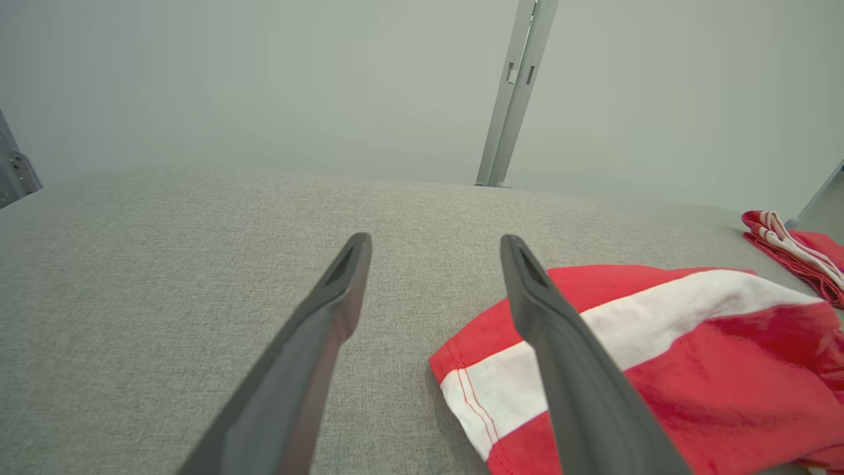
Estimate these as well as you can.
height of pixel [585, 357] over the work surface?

5.1 inches.

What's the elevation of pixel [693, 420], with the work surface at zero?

0.9 inches.

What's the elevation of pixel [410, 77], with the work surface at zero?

2.7 inches.

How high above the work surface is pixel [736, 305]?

2.6 inches.

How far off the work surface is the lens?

7.2 inches.

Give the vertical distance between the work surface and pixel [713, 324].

2.0 inches.

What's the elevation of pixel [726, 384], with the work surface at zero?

1.4 inches.

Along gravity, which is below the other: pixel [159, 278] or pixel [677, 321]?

Pixel [159, 278].

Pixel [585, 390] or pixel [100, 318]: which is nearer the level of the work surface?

Pixel [100, 318].

